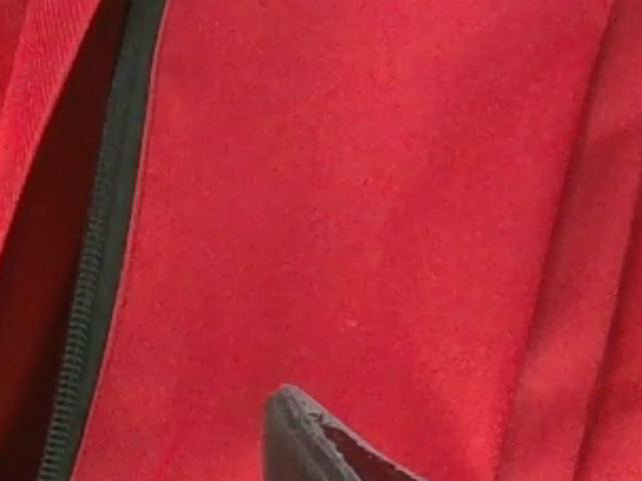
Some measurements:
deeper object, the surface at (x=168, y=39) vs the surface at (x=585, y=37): surface at (x=585, y=37)
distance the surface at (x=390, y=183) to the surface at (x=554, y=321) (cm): 7.1
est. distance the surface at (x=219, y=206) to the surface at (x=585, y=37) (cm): 12.5
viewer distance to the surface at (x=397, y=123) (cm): 25.3
